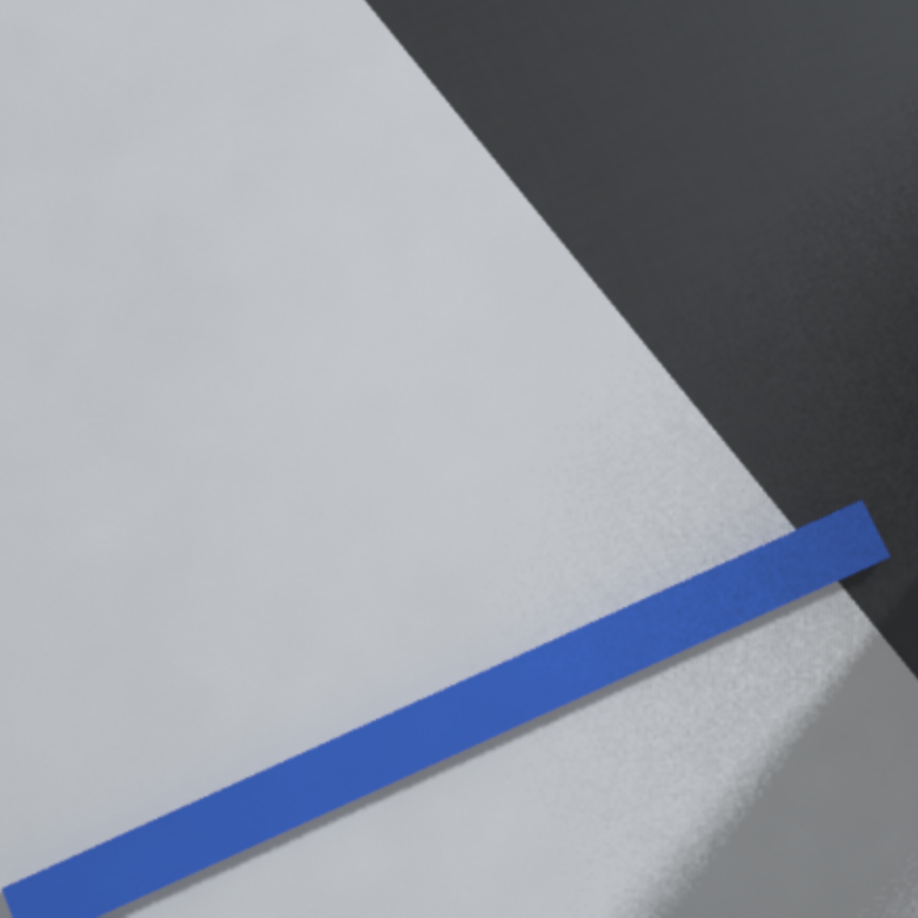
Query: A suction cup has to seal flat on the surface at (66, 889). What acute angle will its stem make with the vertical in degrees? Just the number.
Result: 0
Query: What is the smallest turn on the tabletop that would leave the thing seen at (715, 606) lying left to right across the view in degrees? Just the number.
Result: 24
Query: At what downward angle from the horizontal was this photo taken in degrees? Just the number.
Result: 83
